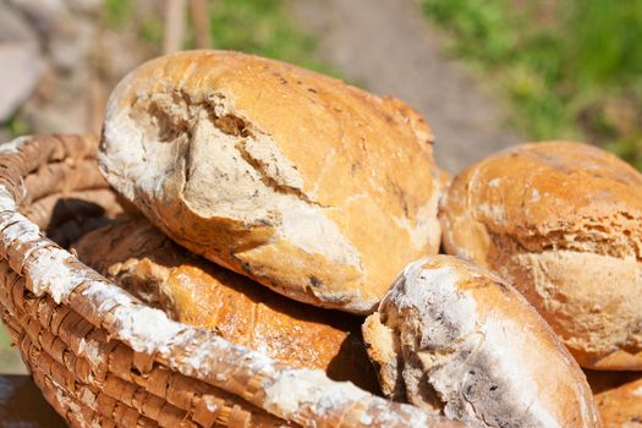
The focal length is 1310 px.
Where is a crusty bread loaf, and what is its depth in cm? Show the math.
Location: (275, 174)
Opposite edges: (109, 108), (439, 237)
Size in the image = √((439 - 109)² + (237 - 108)²) = 354 px
Real size ≈ 23.0 cm
Depth = focal length · real size / size in the image = 1310 · 23.0 / 354 = 85.1 cm
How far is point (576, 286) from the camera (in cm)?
86.5
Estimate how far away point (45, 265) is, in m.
0.776
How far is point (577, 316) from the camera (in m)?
0.865
